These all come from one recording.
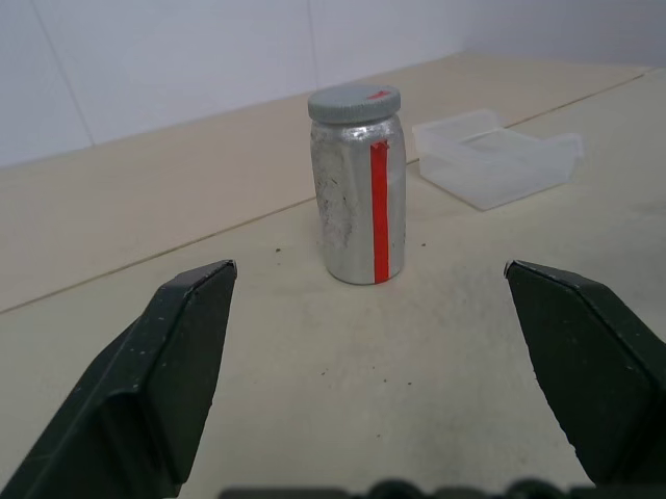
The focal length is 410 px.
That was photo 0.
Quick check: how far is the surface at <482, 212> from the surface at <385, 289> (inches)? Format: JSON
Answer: {"answer_in": 4.6}
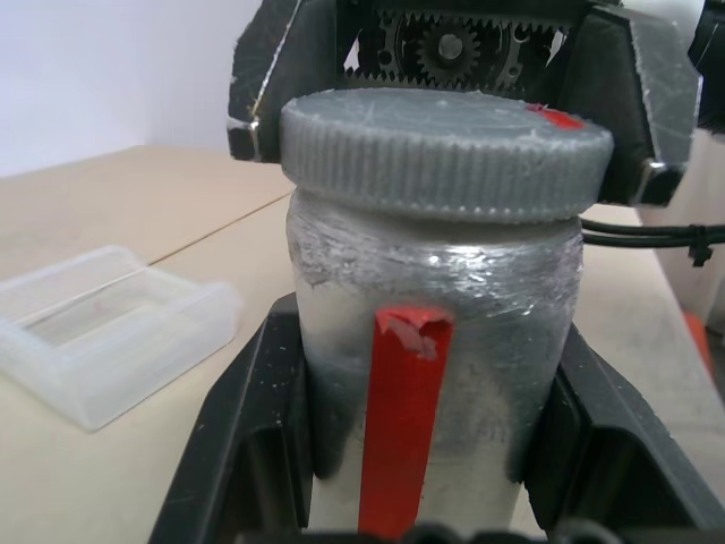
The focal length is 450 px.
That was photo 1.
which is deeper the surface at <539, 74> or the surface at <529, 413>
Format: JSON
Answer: {"answer": "surface at <539, 74>"}
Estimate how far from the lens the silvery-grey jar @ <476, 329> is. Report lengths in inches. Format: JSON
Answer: {"answer_in": 2.2}
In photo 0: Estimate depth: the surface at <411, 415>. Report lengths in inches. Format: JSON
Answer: {"answer_in": 6.7}
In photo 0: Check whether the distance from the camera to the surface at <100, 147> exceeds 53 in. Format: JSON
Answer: {"answer": false}
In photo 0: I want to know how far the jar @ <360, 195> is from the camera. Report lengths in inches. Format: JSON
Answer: {"answer_in": 8.8}
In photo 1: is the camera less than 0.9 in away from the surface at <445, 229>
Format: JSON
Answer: {"answer": false}
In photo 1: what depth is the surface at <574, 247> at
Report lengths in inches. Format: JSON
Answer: {"answer_in": 2.4}
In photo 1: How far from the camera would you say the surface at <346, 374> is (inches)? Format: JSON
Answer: {"answer_in": 2.5}
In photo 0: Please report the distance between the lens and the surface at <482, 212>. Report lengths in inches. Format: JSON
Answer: {"answer_in": 12.2}
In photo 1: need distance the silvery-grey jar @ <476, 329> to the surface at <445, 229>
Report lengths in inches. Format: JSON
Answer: {"answer_in": 0.5}
